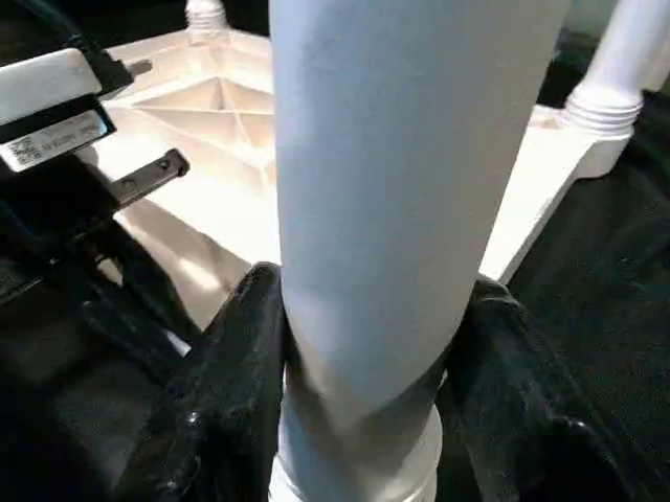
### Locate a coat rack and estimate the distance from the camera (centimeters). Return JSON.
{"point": null, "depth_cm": null}

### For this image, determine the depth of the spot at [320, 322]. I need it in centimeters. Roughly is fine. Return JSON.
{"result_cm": 7}

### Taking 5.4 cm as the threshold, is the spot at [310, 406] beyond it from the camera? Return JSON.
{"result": true}

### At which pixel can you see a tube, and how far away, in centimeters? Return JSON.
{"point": [398, 187], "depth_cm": 5}

